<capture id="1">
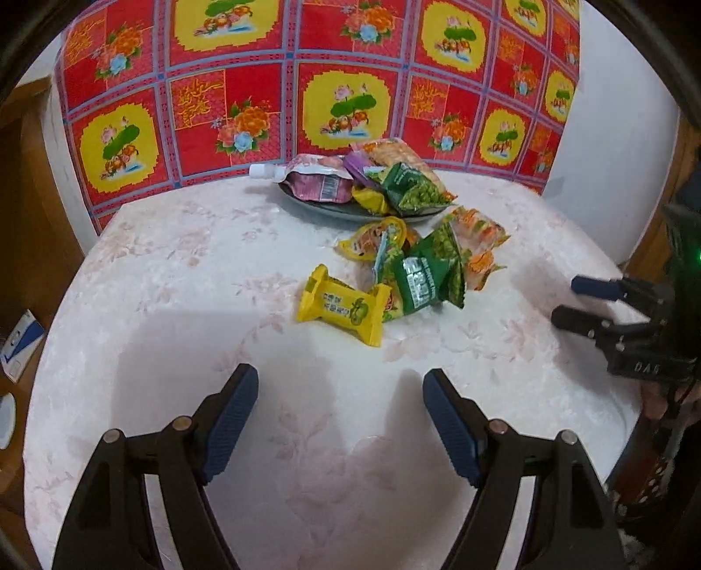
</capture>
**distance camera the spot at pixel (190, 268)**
About 17.0 cm

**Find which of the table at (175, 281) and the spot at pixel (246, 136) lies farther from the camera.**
The spot at pixel (246, 136)

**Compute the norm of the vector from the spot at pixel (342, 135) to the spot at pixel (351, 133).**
About 1.2 cm

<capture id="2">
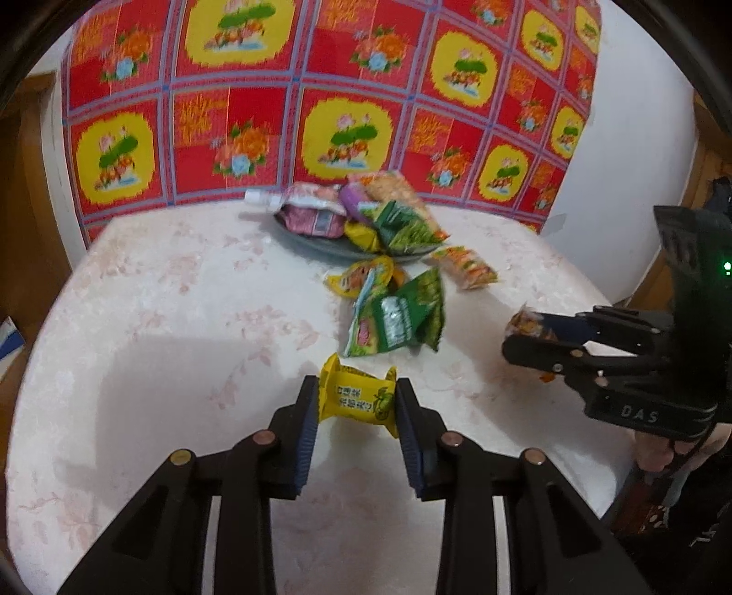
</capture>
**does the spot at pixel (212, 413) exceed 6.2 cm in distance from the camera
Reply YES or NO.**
YES

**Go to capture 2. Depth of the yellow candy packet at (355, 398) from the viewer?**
About 11.0 cm

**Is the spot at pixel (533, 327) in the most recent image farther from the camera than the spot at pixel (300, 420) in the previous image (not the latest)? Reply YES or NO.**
YES

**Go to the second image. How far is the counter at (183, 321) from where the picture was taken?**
About 15.6 cm

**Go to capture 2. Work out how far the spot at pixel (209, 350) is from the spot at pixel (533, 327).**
About 19.8 cm

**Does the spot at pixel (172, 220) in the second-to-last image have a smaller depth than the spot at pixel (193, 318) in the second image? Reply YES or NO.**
NO

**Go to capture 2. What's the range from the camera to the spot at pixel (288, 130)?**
About 26.8 cm

